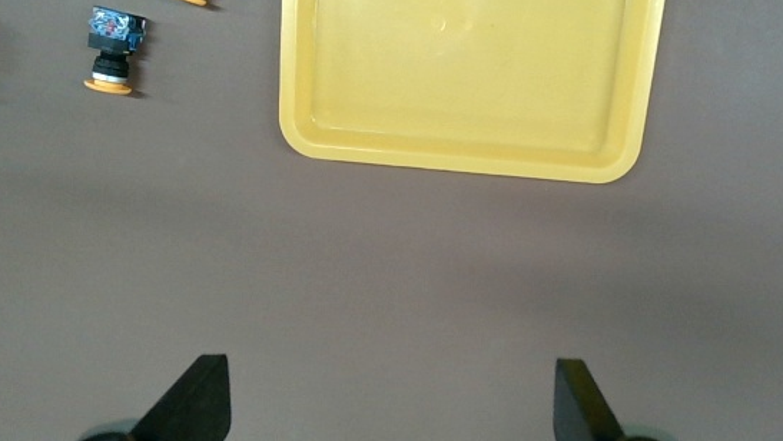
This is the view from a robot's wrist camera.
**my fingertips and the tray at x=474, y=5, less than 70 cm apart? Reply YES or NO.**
YES

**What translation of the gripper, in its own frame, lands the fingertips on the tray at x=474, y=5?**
5.1 cm to the right, 16.9 cm up, 36.7 cm forward

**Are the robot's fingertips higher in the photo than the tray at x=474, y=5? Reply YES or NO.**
NO

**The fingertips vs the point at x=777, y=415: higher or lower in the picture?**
higher

